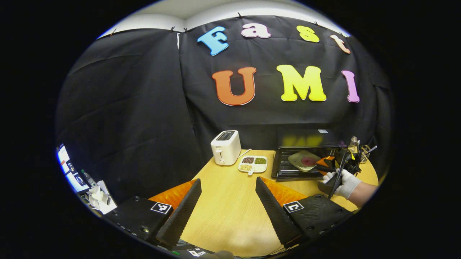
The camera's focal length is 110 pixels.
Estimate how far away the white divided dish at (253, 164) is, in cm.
56.9
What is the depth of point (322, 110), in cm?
57.4
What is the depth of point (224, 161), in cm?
60.6
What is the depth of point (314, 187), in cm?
33.3
